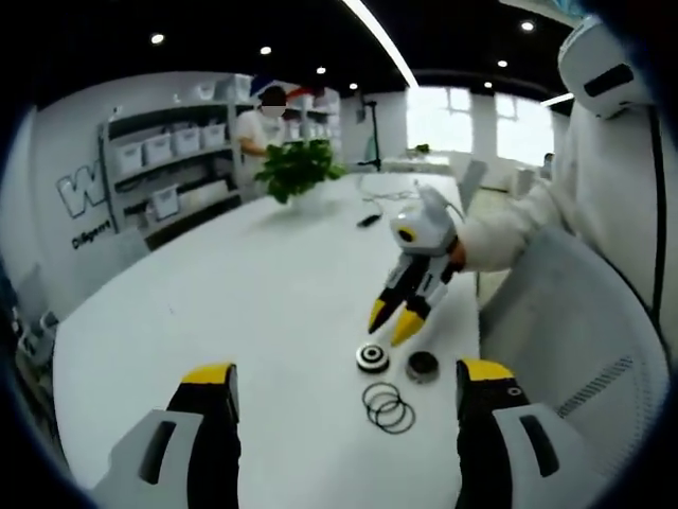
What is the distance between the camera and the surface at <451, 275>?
273 millimeters.
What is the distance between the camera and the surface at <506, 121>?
3323 millimeters.
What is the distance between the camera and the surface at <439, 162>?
3006 millimeters.
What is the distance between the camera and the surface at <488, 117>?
3493 millimeters.
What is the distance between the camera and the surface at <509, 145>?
3571 millimeters.
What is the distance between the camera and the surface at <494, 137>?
3660 millimeters.
